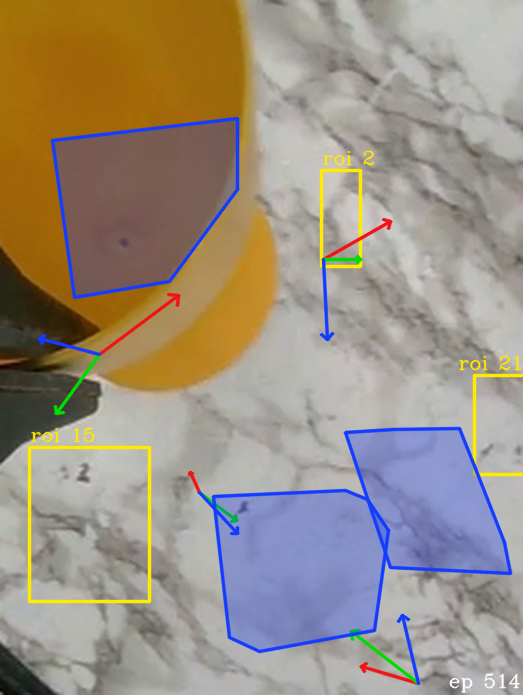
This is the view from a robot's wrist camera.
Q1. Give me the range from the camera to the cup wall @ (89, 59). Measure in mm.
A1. About 171 millimetres.

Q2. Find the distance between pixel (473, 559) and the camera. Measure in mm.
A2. About 470 millimetres.

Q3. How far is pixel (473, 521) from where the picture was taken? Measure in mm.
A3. About 463 millimetres.

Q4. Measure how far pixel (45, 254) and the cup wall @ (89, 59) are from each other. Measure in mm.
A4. About 39 millimetres.

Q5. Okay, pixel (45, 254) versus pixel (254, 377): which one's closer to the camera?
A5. Pixel (45, 254).

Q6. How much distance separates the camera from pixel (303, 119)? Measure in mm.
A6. About 394 millimetres.

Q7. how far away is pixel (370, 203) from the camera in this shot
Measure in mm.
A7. About 409 millimetres.

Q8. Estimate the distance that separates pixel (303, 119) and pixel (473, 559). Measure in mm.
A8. About 236 millimetres.

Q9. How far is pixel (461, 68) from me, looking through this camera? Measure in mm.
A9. About 399 millimetres.

